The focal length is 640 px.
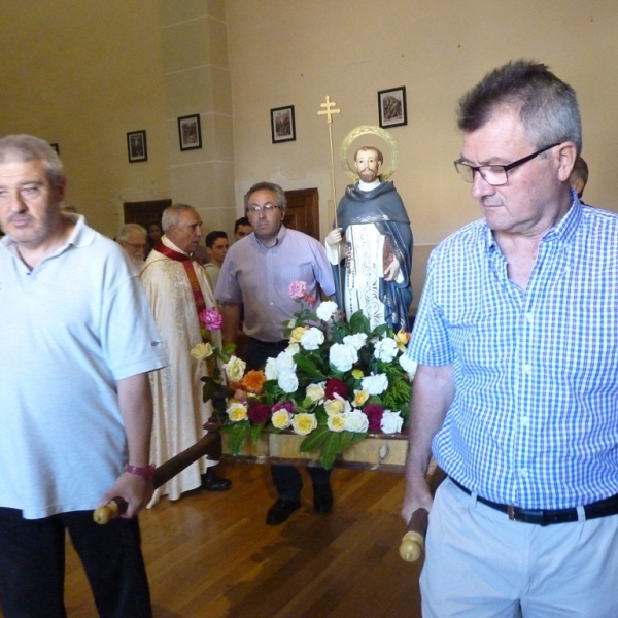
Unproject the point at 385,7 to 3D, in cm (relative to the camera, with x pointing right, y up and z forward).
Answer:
(74, 292, 621)

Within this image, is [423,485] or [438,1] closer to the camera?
[423,485]

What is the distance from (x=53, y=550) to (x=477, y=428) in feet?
3.72

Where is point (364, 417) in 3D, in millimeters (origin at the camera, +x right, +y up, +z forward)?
(180, -355, 2090)

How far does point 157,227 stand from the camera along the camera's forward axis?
739 cm

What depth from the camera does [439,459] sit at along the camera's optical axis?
1.45m

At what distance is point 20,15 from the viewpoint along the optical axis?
8.68 m

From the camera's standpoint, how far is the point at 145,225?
8.09m

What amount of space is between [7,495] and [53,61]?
8242 millimetres

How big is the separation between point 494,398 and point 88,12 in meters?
8.44

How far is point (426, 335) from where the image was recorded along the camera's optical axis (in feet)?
4.74

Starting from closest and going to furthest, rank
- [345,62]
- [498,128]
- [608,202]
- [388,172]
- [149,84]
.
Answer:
[498,128] < [388,172] < [608,202] < [345,62] < [149,84]

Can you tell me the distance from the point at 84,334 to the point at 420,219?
5015 millimetres

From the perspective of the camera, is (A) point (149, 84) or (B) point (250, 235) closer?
(B) point (250, 235)

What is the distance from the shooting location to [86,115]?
27.3 ft

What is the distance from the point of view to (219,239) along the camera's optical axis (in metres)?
5.73

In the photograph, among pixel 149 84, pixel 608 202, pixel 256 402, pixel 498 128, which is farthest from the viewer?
pixel 149 84

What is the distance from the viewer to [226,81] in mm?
7172

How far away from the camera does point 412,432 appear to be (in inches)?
59.4

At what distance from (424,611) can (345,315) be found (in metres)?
1.70

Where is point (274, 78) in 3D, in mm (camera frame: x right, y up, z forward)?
(-374, 2495, 6934)

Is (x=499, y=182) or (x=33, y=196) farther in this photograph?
(x=33, y=196)

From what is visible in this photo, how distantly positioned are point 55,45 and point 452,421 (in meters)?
8.71
